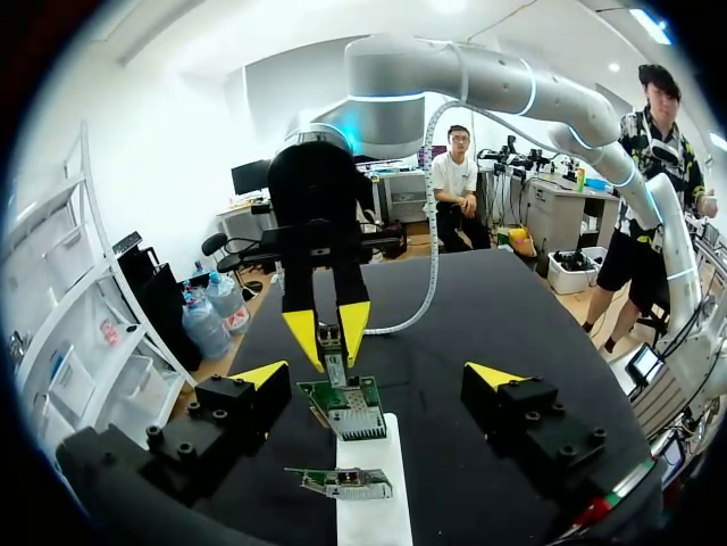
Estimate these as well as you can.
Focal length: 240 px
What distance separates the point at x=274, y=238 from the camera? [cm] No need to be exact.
18 cm

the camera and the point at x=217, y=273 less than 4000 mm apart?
yes

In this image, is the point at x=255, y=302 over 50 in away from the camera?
yes

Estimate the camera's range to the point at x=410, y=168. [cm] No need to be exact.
229 cm

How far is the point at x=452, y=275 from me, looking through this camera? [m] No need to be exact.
0.54 m

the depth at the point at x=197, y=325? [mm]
1198 mm

